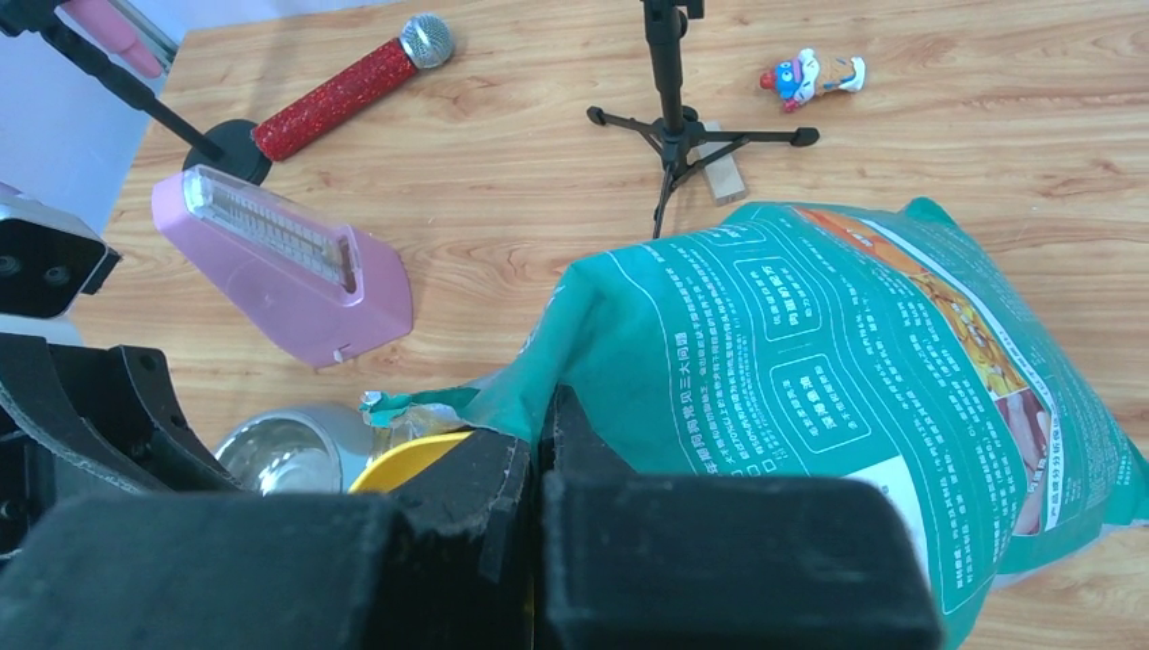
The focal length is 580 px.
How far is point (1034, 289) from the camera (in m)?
0.400
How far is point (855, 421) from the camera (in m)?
0.148
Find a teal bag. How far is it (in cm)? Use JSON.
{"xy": [812, 339], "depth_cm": 15.9}
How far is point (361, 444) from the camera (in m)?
0.445
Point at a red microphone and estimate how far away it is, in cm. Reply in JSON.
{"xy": [412, 53], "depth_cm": 58.4}
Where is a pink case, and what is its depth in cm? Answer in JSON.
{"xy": [328, 324], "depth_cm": 47.2}
